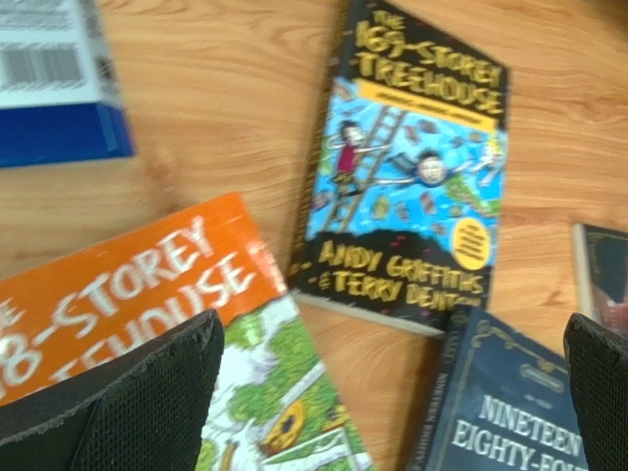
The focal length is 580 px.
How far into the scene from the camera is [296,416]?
0.26 metres

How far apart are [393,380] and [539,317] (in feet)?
0.45

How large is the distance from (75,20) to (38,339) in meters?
0.14

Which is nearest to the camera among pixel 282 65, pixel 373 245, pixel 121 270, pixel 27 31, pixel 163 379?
pixel 163 379

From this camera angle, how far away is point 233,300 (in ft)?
0.85

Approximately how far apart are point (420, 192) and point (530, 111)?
163 mm

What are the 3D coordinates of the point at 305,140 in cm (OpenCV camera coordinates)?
(-0.3, -5.4, 33.9)

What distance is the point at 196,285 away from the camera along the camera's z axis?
0.26 m

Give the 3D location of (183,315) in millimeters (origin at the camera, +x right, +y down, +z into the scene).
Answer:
(-53, 33, 252)

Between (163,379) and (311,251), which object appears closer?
(163,379)

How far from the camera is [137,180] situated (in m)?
0.29

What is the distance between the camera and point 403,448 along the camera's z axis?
32.4cm

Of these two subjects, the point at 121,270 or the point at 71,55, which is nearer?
the point at 121,270

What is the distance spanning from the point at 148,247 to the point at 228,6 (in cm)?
15.7

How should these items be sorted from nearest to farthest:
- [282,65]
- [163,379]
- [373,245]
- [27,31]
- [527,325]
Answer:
[163,379] < [27,31] < [373,245] < [282,65] < [527,325]

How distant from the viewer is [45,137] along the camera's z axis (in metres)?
0.26

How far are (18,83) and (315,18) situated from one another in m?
0.17

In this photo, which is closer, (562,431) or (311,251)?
(311,251)

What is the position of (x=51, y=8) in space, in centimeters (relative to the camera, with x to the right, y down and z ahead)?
(-11.4, -10.0, 27.7)

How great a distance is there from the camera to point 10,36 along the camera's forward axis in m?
0.27

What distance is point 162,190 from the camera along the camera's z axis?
0.968ft

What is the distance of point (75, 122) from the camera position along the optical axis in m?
0.27

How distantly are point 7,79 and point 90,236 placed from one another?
72mm
